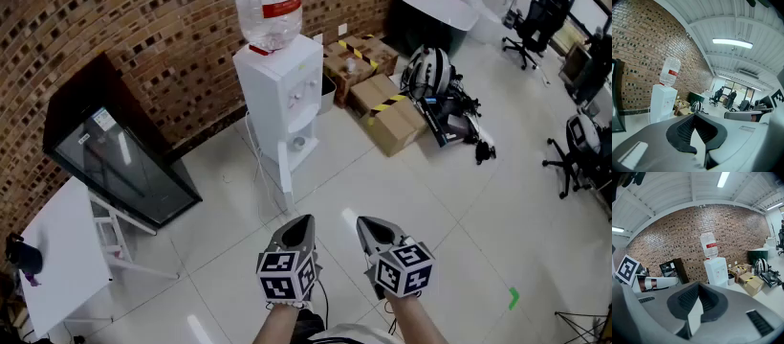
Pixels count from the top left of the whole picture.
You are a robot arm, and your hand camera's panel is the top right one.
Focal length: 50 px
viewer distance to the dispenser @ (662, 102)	0.53 m
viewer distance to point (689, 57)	1.49 m
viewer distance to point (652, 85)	0.82 m
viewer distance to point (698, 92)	3.06 m
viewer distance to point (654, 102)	0.56 m
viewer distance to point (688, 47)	1.31 m
